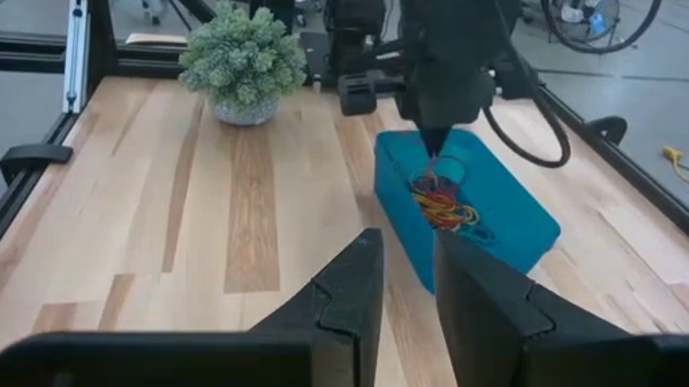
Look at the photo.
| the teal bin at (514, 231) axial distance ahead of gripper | 30.2 cm. |
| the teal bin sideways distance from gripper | Right: 13.8 cm. |
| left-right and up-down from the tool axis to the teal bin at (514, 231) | Right: 13.8 cm and down: 16.1 cm. |
